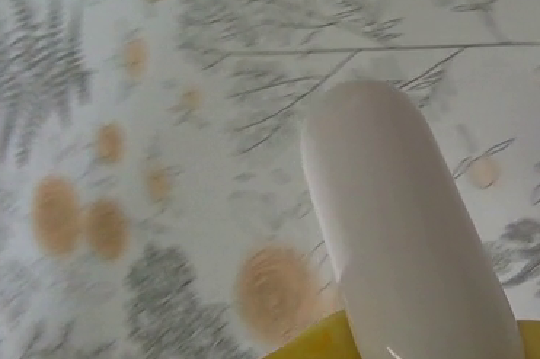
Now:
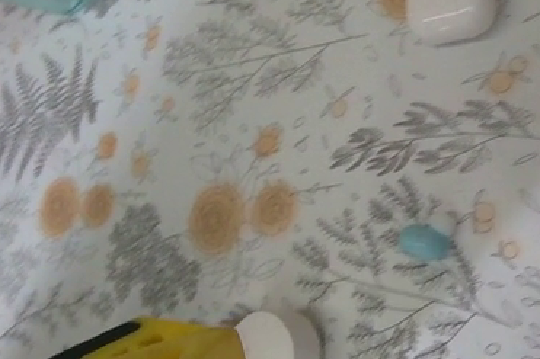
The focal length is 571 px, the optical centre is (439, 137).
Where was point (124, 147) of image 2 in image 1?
[133, 152]
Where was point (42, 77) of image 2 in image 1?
[11, 17]
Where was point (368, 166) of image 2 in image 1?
out of view
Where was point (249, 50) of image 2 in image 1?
[317, 32]
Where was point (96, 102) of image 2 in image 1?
[88, 72]
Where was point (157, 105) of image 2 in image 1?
[175, 97]
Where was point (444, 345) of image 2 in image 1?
out of view
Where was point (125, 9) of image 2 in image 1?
out of view
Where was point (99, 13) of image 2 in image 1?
out of view
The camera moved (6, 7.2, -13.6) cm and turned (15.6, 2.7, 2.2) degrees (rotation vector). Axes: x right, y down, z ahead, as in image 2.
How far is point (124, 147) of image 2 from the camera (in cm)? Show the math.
Match in image 1: (133, 152)
Lens distortion: small
Corrected for the turn = (133, 152) rotated by (-15.6, -2.7, -2.2) degrees = (85, 329)
Shift in y = 329 - 147 = 182 px
Pixels from centre = 329 - 137 = 192 px
Depth = (focal length * move down - pixels from centre * move ahead) / shift = (571 * 7.2 - 192 * (-13.6)) / 182 = (4111.2 - (-2611.2)) / 182 = 6722.4 / 182 = 36.9 cm
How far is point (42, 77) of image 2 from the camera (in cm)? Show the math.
Match in image 1: (11, 17)
Lens distortion: too large to triangulate
Estimated depth: about 42.7 cm
